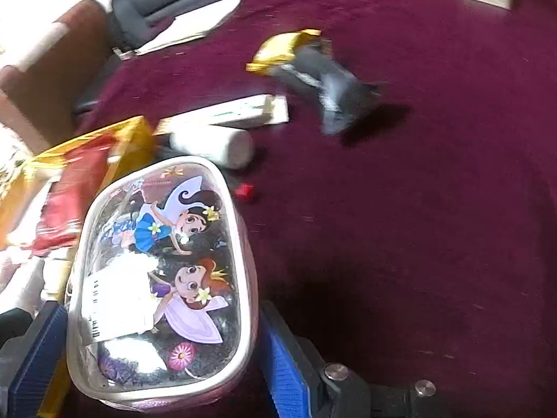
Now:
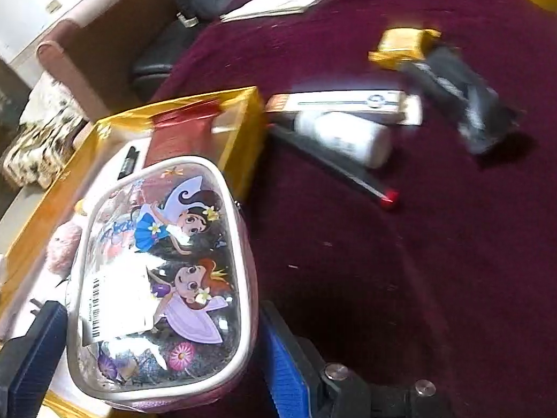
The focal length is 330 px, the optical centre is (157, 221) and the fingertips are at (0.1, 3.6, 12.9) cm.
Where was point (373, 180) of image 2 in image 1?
[233, 179]
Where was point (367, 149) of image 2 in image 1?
[224, 153]
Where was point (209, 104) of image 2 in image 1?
[106, 136]
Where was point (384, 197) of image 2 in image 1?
[239, 192]
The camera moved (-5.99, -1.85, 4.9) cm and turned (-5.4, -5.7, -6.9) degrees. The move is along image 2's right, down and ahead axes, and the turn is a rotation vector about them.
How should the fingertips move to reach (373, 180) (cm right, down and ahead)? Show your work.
Same point in image 1: (233, 179)
Lens distortion: too large to triangulate
Depth ≈ 18.8 cm
Right of the camera ≈ 14.6 cm
Down from the camera ≈ -2.8 cm
Offset = (right, down, depth) − fingertips = (14.6, -2.8, 18.8) − (0.1, 3.6, 12.9) = (14.5, -6.4, 5.9) cm
Between the fingers? no
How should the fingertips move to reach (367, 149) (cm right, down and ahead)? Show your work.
Same point in image 1: (224, 153)
Lens distortion: too large to triangulate
Depth ≈ 18.9 cm
Right of the camera ≈ 14.4 cm
Down from the camera ≈ -5.0 cm
Offset = (right, down, depth) − fingertips = (14.4, -5.0, 18.9) − (0.1, 3.6, 12.9) = (14.3, -8.6, 6.0) cm
Between the fingers? no
